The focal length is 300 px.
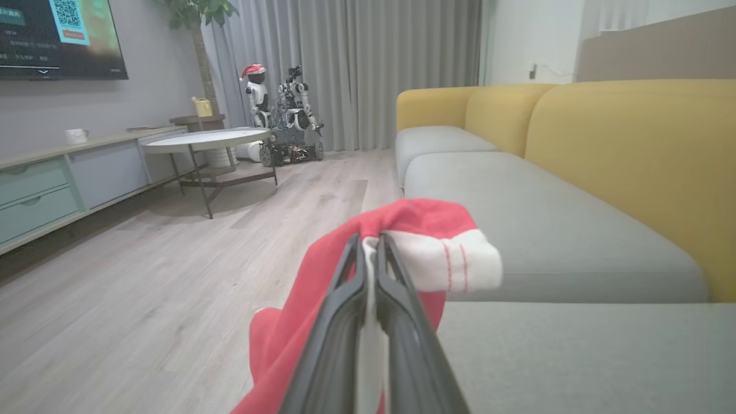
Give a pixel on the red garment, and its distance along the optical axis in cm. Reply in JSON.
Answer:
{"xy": [422, 220], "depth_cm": 11.8}

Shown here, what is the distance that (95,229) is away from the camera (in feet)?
5.76

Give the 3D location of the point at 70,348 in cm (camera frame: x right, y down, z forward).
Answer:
(-93.8, 44.3, 86.1)

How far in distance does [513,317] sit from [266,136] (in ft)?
6.39

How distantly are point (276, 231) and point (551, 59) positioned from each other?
1951 millimetres

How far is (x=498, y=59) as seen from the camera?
8.905ft

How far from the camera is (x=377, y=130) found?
3.72m

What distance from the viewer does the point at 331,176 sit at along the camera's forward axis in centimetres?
264.9

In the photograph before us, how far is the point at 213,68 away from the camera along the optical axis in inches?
133.30

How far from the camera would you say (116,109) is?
7.033 feet

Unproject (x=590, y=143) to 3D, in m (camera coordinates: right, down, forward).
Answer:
(0.766, -0.219, 0.997)

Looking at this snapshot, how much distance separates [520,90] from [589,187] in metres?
0.90

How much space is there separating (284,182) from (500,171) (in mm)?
1836

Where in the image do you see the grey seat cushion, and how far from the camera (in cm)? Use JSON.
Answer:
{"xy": [556, 229], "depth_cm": 65.8}

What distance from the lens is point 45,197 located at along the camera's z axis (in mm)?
1384

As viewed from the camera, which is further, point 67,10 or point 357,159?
point 357,159

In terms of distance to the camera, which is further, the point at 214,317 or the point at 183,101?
the point at 183,101

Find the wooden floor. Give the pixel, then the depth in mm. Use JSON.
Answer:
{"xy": [164, 277], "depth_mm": 1224}

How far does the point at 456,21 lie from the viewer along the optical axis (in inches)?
128.29

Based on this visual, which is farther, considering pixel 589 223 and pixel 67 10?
pixel 67 10
